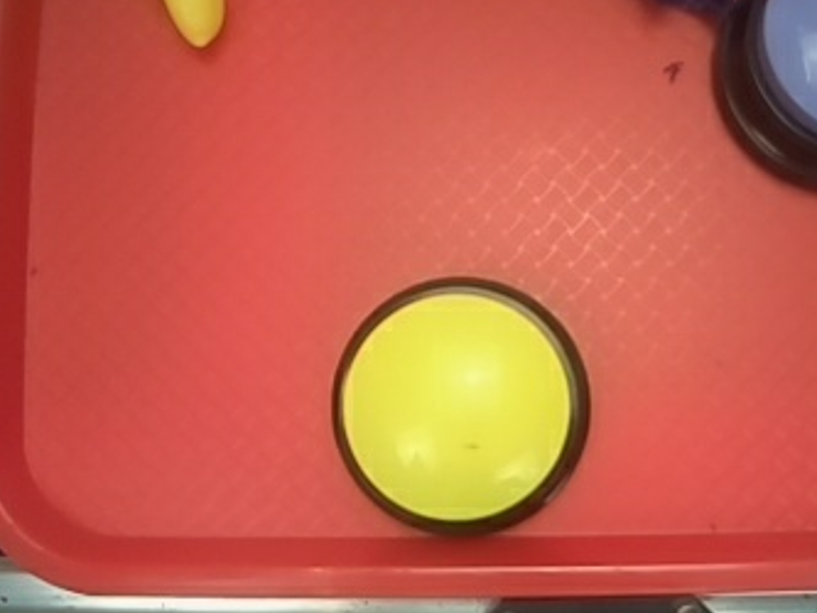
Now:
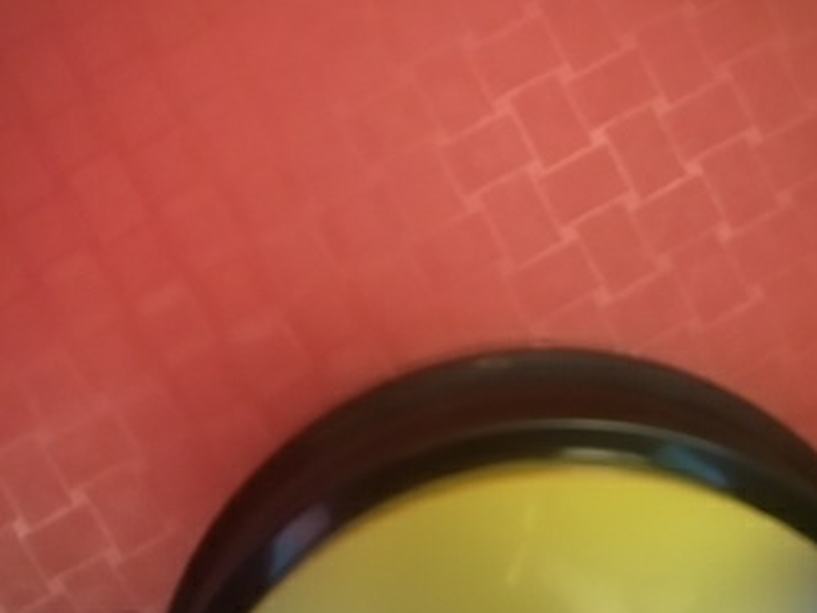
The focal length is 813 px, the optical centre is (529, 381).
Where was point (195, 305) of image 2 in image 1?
[313, 308]
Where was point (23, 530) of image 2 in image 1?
[276, 400]
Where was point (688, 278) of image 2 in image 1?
[467, 250]
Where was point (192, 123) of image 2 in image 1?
[296, 253]
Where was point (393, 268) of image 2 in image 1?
[372, 277]
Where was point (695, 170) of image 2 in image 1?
[458, 215]
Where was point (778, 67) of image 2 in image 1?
[475, 174]
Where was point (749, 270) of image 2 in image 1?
[487, 241]
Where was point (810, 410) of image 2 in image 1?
[523, 279]
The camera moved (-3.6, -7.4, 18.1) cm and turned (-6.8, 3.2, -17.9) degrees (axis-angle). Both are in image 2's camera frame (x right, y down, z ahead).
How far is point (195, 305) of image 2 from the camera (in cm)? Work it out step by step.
In image 1: (313, 308)
Lens distortion: small
Corrected for the turn = (313, 308) rotated by (6.8, -3.2, 17.9) degrees = (308, 136)
Parallax in y = 136 - 305 = -169 px
Pixels from centre = 136 - 381 = -245 px
Depth = (focal length * move down - pixels from centre * move ahead) / parallax = (813 * (-7.4) - (-245) * 18.1) / (-169) = (-6016.2 - (-4434.5)) / (-169) = -1581.7 / (-169) = 9.4 cm
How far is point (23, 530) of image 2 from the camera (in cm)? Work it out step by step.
In image 1: (276, 400)
Lens distortion: too large to triangulate
Estimated depth ≈ 9.4 cm
